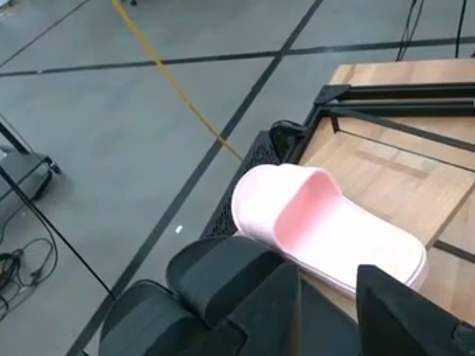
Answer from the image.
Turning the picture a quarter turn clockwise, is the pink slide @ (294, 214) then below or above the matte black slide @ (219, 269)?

below

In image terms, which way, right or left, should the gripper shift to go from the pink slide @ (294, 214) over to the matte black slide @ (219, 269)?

left

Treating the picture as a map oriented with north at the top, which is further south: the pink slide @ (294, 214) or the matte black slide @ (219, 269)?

the matte black slide

